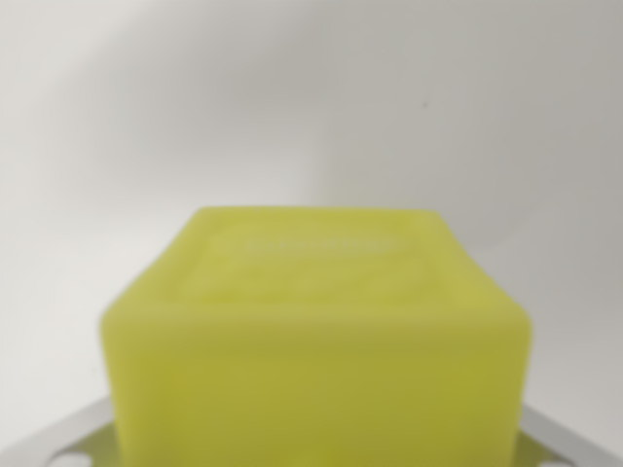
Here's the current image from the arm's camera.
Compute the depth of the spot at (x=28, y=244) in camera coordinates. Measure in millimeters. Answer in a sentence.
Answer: The spot at (x=28, y=244) sits about 159 millimeters away.
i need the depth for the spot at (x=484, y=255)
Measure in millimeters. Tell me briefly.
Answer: Around 160 millimeters.
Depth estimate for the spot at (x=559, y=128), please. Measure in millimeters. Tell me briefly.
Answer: Around 148 millimeters.
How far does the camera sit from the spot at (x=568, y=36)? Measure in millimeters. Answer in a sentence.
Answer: That's 141 millimeters.
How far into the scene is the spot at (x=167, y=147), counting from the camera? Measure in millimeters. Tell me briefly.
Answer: Looks like 150 millimeters.
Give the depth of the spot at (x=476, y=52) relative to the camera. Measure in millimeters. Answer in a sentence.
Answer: It's about 142 millimeters away.
